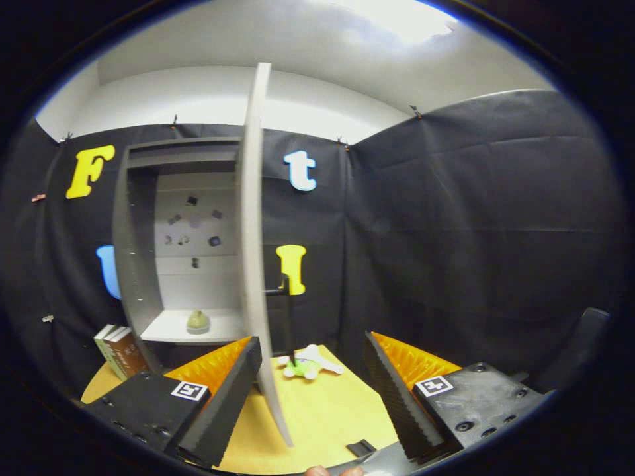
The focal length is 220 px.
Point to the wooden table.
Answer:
(320, 416)

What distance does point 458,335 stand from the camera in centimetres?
62.6

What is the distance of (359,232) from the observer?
3.948 ft

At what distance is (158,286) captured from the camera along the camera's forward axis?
640 mm

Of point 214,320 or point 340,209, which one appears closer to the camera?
point 214,320

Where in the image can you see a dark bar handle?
[288, 322]

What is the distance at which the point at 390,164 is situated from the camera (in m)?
0.995

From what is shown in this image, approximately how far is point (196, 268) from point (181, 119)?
35.85 inches

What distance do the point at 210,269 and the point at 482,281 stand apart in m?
0.993

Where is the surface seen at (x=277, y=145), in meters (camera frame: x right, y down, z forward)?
(-0.217, -0.588, 1.089)

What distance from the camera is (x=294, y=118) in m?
1.165

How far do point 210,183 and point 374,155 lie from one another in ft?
2.804

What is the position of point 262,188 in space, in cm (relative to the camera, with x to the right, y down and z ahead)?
(-27.6, -28.6, 104.3)

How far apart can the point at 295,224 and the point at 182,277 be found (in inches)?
24.49

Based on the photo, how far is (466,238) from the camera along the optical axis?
657mm

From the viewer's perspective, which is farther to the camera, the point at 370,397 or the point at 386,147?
the point at 386,147

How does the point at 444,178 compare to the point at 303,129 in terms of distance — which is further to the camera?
the point at 303,129

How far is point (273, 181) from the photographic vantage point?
106.8 centimetres

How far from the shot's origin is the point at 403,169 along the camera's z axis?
920mm
